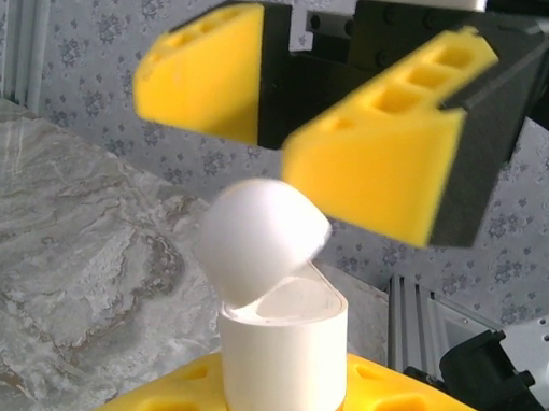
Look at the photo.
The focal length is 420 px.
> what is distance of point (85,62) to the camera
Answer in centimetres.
Roughly 71.1 cm from the viewpoint.
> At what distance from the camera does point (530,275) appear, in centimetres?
I'd say 68.2 cm.
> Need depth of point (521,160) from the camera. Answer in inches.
I'd say 24.2 in.
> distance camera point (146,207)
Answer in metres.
That's 0.608 m.
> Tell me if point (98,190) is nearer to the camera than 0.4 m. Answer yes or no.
no
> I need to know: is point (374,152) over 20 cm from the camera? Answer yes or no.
no
